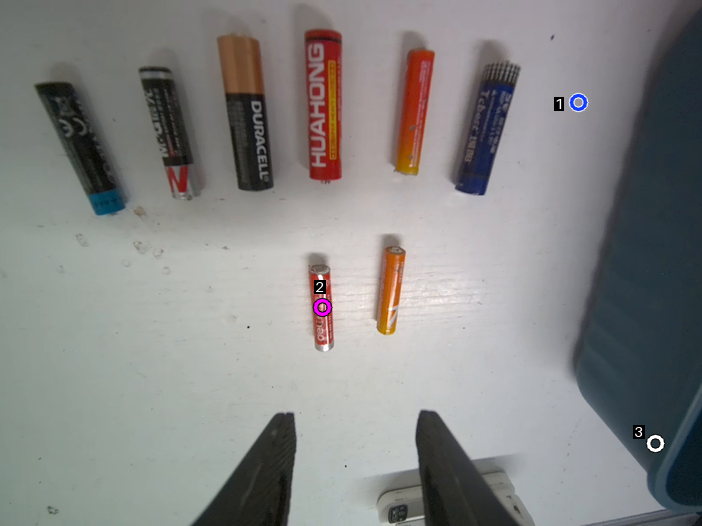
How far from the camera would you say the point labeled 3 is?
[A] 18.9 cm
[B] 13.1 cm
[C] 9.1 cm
[B]
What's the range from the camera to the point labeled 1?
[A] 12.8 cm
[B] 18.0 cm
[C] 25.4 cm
[A]
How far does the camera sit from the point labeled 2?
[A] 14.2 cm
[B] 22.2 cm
[A]
